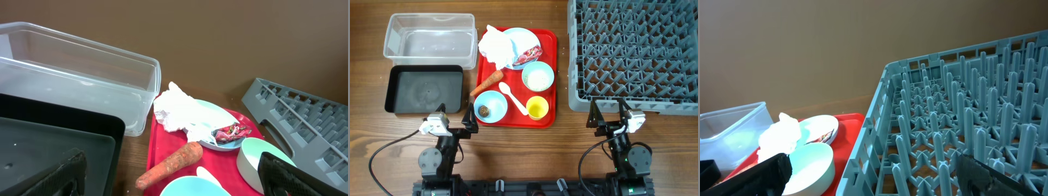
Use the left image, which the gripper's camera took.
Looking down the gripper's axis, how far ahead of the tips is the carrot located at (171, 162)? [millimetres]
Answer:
approximately 132 millimetres
